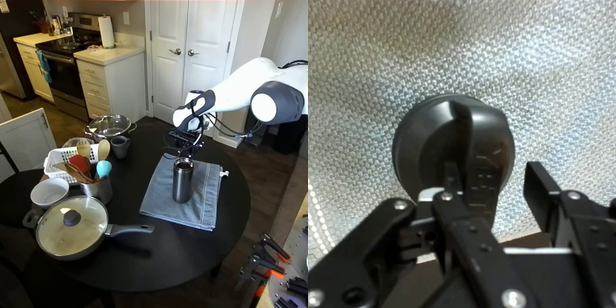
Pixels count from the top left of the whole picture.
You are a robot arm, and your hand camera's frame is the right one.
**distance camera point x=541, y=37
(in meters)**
around 0.230m

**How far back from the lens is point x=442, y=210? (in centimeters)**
around 11.7cm

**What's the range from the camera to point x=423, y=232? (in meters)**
around 0.117m

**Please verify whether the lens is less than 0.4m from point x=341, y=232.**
yes

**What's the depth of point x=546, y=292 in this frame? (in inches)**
around 3.2in

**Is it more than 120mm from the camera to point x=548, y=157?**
yes

